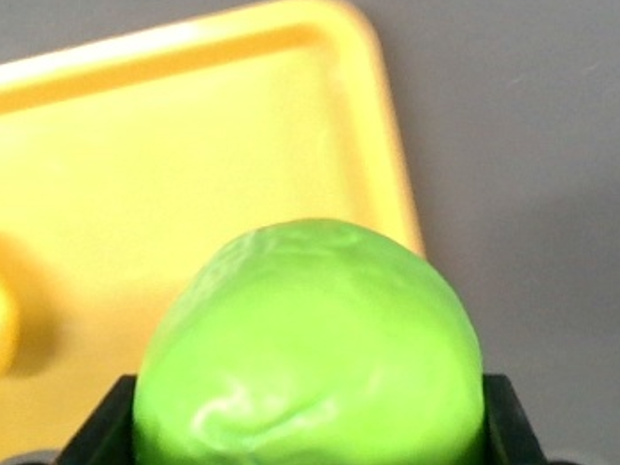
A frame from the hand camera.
Operator: whats closer to the camera the apple near (x=305, y=391) or the tray near (x=127, y=138)
Reply in plain English.
Robot: Checking the apple near (x=305, y=391) against the tray near (x=127, y=138), the one with less depth is the apple.
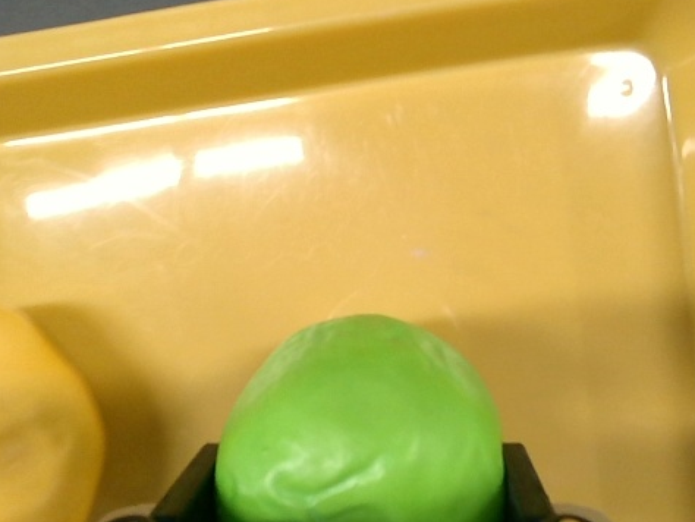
Operator: whats closer to the camera point (x=191, y=203) or the green apple near (x=358, y=464)
Reply in plain English.
Robot: Checking point (x=191, y=203) against the green apple near (x=358, y=464), the one with less depth is the green apple near (x=358, y=464).
